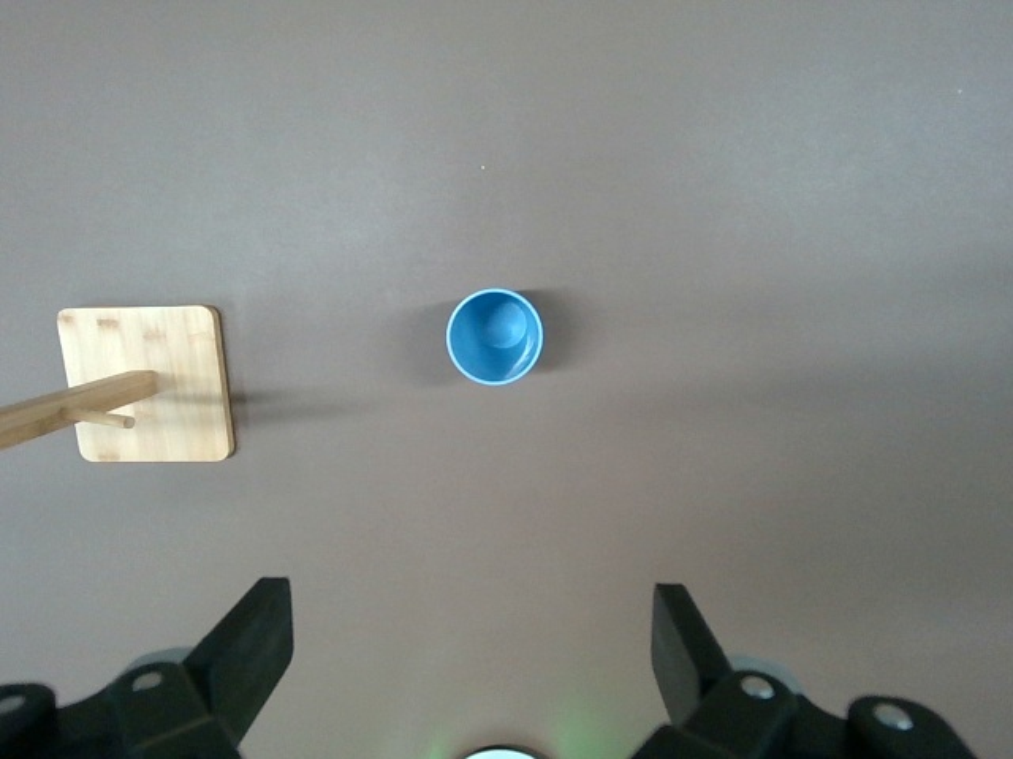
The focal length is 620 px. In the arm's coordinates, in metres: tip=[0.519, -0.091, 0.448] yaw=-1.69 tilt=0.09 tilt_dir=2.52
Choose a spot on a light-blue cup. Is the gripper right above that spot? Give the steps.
Light-blue cup: at (494, 328)
Going straight down, the gripper lands at: (519, 374)
Error right in the image ≈ -0.024 m
Error up in the image ≈ 0.047 m
Image right, in the arm's axes = (cos(yaw), sin(yaw)) = (cos(-1.69), sin(-1.69)) = (-0.119, -0.993)
Image up, in the arm's axes = (-sin(yaw), cos(yaw)) = (0.993, -0.119)
Move = error right × image right + error up × image up = -0.024 × (-0.119, -0.993) + 0.047 × (0.993, -0.119) = (0.050, 0.018) m
Target = tip + move = (0.519, -0.091) + (0.050, 0.018) = (0.569, -0.073) m
Length of the move = √(0.050² + 0.018²) = 0.053 m
Lined up (within 0.02 m)? 0.053 ≥ 0.02, so no
